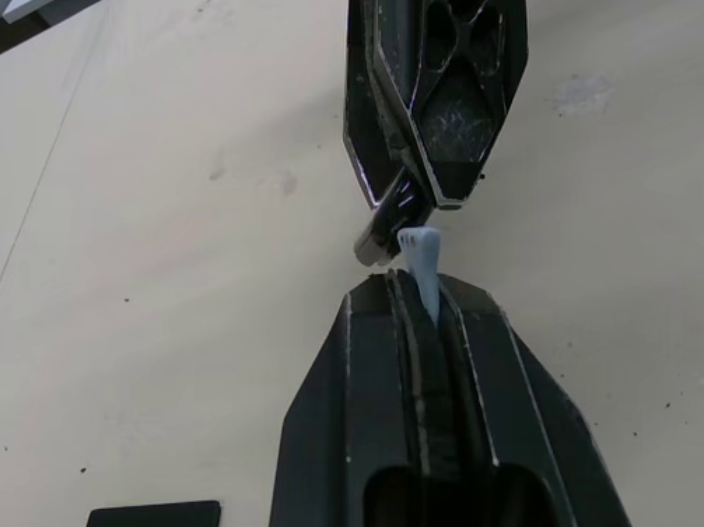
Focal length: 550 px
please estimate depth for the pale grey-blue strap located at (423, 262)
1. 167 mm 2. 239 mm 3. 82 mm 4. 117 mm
3
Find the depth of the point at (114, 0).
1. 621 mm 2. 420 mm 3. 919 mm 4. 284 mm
1
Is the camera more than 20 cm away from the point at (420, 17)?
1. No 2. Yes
1
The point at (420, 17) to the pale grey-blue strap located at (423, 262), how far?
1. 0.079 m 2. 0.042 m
2
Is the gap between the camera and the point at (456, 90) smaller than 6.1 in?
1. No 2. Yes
2
